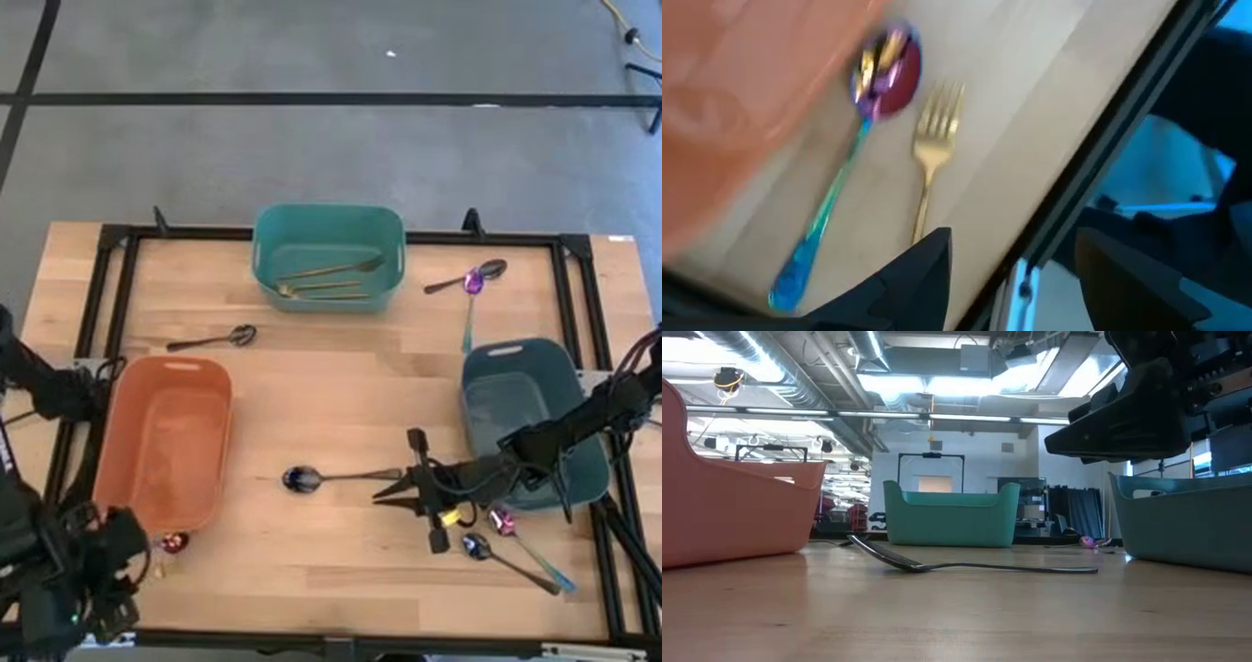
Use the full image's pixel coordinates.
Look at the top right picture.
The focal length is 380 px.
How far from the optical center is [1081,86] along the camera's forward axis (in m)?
0.243

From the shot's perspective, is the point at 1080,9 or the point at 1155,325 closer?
the point at 1155,325

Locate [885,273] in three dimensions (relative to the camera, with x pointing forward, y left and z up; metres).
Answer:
(0.075, 0.014, -0.022)

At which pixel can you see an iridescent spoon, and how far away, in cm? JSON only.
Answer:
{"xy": [841, 175], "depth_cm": 22.1}

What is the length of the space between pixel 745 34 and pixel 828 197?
9.5cm

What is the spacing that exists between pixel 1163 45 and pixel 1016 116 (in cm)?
11.1

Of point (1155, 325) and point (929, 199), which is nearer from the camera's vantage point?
point (1155, 325)

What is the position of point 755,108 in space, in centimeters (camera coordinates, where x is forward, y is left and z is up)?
(20.8, 10.8, 3.0)

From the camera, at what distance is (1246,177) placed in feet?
2.095

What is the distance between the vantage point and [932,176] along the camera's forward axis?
233mm

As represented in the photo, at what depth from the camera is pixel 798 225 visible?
0.222 m

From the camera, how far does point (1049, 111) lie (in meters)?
0.241

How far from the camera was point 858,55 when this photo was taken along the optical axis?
21.4 cm

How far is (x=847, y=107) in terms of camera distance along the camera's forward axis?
217mm

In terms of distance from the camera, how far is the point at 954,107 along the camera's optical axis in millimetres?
229

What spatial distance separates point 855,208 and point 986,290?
0.103 meters

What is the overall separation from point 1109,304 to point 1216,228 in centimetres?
74.7
